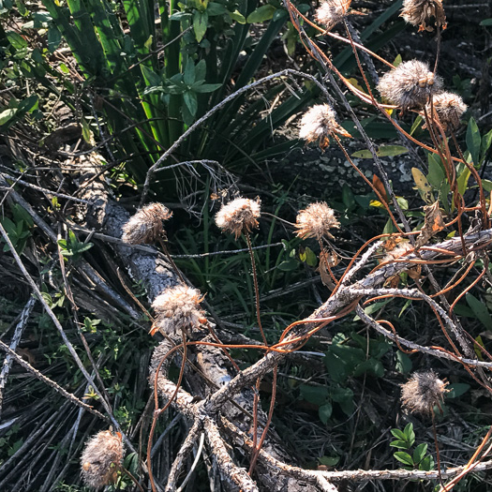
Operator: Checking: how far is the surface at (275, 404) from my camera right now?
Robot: 0.586 meters.
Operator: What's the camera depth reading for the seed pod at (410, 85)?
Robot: 0.423 meters.
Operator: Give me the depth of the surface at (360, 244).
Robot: 0.655 meters.
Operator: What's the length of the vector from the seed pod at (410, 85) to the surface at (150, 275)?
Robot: 0.274 meters.
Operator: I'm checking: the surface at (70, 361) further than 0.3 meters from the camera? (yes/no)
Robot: Yes.
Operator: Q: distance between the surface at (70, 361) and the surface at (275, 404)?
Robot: 0.154 meters.
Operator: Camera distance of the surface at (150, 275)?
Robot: 0.617 meters.
